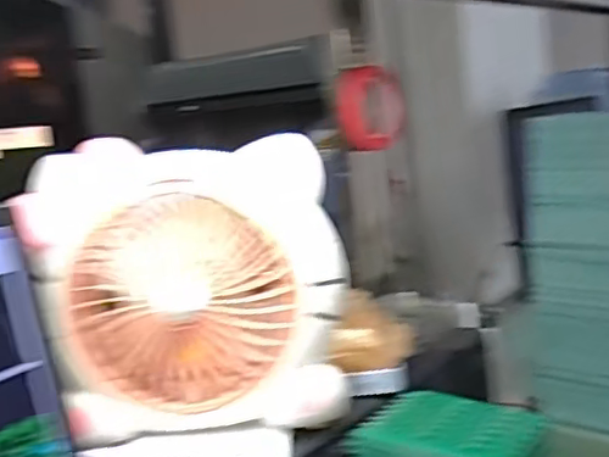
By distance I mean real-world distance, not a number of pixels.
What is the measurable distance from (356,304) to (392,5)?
131.2cm

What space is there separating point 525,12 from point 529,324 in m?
1.292

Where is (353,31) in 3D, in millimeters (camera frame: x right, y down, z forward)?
(68, -273, 951)

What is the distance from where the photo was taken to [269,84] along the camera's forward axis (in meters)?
2.443

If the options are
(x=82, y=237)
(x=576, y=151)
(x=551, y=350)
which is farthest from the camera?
(x=551, y=350)

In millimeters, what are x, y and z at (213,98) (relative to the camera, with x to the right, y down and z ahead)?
(-334, -482, 2579)

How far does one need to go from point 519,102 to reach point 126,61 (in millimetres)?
1569

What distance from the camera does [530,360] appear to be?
85.2 centimetres

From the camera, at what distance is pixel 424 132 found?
1946mm

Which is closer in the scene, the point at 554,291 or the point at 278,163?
the point at 278,163

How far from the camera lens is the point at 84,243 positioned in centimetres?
60.4

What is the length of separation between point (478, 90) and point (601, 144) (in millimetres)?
1228

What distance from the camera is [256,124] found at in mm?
2541

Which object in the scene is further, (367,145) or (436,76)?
(436,76)

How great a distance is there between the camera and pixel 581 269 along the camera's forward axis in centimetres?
78.0

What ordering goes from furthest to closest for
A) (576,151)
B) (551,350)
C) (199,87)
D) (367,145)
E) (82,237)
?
1. (199,87)
2. (367,145)
3. (551,350)
4. (576,151)
5. (82,237)

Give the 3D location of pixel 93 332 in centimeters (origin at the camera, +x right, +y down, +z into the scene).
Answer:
(-17.9, 8.7, 61.1)

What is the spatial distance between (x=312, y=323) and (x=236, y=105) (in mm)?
2033

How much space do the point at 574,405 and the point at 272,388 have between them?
407mm

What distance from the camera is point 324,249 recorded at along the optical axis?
60.9 centimetres

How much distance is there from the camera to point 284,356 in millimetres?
597

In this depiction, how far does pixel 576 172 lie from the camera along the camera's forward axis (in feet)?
2.476

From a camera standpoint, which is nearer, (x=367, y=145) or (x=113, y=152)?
(x=113, y=152)
